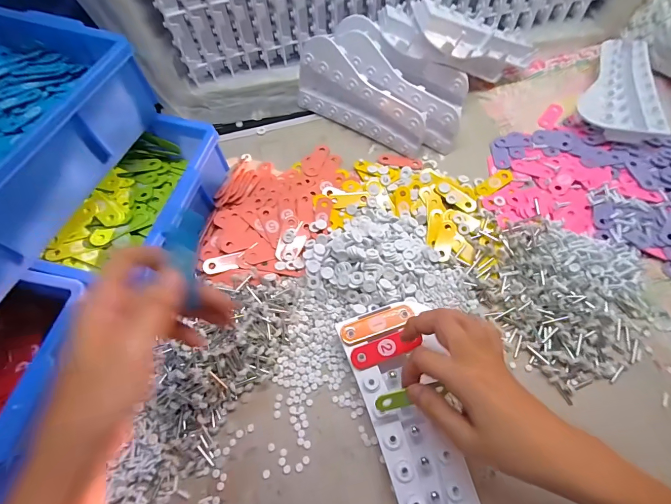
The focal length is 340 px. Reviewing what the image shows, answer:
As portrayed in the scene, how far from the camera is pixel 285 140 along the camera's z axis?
57.2 cm

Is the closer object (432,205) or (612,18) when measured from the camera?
(432,205)

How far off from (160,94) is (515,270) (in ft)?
1.948

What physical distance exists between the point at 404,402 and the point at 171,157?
1.575ft

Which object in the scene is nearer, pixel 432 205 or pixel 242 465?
pixel 242 465

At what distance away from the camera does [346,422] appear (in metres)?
0.375

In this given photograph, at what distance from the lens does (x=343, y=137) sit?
1.853ft

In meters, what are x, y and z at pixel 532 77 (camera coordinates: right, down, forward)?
(0.350, -0.310, 0.602)

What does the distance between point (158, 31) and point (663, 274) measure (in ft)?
2.556

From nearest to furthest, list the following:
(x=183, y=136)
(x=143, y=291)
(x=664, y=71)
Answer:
(x=143, y=291) < (x=183, y=136) < (x=664, y=71)

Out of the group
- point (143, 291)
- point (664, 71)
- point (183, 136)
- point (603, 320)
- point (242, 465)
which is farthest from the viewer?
point (664, 71)

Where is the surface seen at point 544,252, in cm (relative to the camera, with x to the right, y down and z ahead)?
(26.8, 0.0, 43.4)

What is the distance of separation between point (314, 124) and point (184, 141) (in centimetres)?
21.3

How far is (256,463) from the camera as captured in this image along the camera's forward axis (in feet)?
1.188

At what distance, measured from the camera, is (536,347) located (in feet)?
1.292

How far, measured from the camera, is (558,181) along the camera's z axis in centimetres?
48.8

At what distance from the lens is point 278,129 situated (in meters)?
0.583

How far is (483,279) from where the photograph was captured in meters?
0.431

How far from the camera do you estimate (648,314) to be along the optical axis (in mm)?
411

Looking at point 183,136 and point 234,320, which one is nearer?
point 234,320

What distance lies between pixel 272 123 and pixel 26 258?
391 mm

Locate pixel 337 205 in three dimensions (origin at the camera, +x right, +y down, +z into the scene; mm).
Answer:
(3, -68, 494)

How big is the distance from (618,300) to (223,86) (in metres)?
0.681
